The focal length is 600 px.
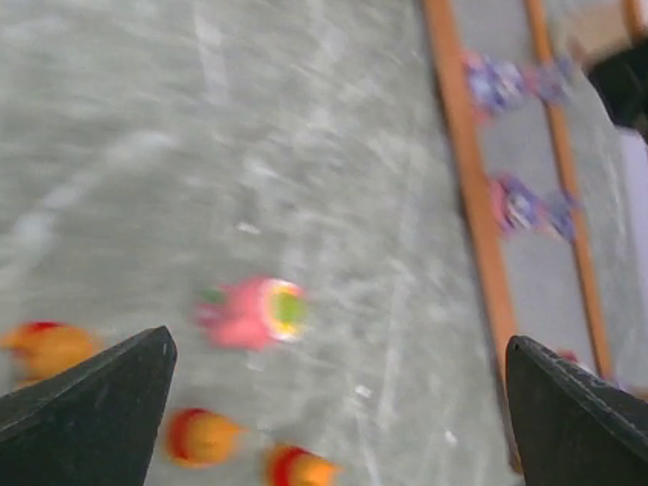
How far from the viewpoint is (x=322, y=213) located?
41.5cm

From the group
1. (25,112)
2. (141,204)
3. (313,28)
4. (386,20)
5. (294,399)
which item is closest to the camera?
(25,112)

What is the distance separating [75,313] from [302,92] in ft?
0.683

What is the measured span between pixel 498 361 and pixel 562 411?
441mm

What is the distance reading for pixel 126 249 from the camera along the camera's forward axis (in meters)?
0.323

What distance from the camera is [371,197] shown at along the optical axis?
0.447 m

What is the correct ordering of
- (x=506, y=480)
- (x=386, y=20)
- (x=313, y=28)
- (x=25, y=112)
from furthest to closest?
1. (x=506, y=480)
2. (x=386, y=20)
3. (x=313, y=28)
4. (x=25, y=112)

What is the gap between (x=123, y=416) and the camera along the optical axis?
0.398 ft

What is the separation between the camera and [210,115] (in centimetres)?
36.7

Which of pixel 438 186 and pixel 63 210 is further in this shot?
pixel 438 186

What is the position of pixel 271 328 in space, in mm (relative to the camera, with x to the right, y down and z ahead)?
(-26, 44, 307)

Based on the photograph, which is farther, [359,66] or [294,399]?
[359,66]

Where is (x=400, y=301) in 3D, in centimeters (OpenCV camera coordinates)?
(5.9, 4.5, 45.5)

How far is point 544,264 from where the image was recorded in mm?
597

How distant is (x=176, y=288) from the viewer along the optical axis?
0.339 m

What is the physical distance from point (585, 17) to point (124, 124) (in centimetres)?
51.6

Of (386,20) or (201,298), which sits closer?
(201,298)

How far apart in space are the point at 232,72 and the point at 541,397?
0.315 m

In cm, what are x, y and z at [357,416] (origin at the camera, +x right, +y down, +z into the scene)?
(2.4, 12.1, 41.4)

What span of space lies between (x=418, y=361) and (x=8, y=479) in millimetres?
400

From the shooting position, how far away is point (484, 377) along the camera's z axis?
0.513 m

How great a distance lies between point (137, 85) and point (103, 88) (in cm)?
2.0

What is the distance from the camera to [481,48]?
0.565 m
